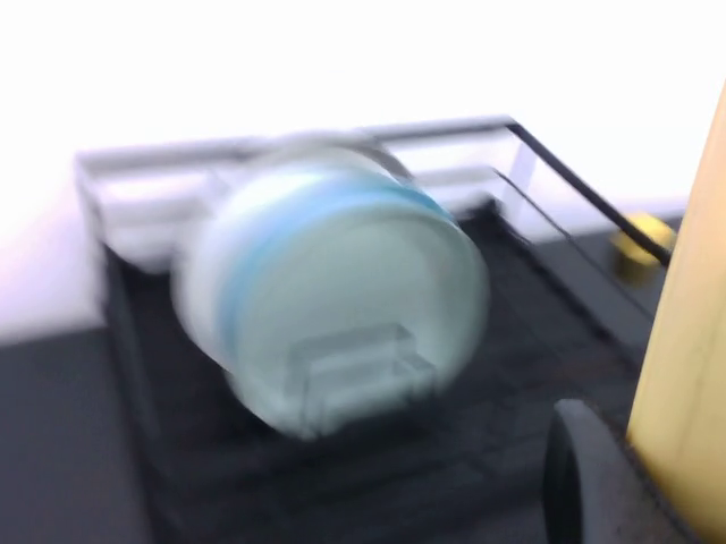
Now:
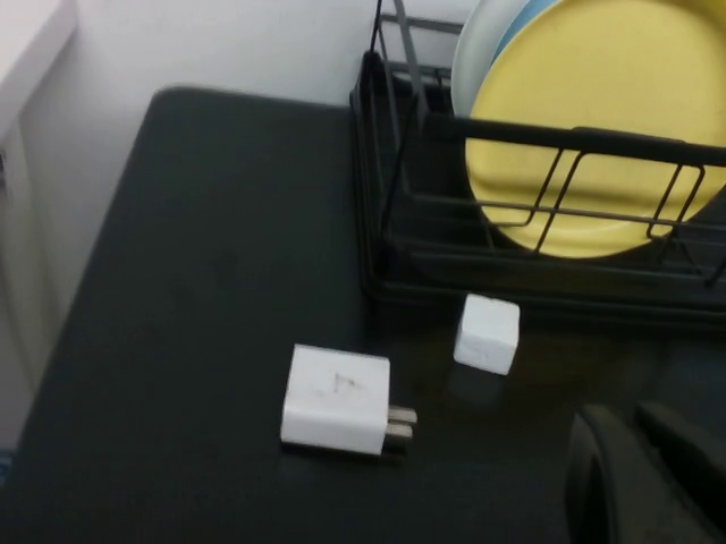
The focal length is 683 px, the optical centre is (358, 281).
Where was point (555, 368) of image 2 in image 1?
out of view
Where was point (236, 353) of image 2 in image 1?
out of view
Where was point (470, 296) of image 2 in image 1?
out of view
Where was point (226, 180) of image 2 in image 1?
out of view
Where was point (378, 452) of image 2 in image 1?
out of view
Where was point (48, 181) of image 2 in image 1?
out of view
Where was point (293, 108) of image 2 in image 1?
[39, 344]
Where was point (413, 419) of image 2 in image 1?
out of view
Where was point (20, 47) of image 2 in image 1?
out of view
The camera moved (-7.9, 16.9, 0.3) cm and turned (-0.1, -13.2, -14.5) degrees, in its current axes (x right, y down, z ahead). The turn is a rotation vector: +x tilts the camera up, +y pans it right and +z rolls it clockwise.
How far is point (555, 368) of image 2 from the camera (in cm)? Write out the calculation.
Same point in image 1: out of view, so can't triangulate
Depth ≈ 43.7 cm
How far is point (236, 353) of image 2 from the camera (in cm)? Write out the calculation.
Same point in image 1: out of view, so can't triangulate
Depth ≈ 40.9 cm
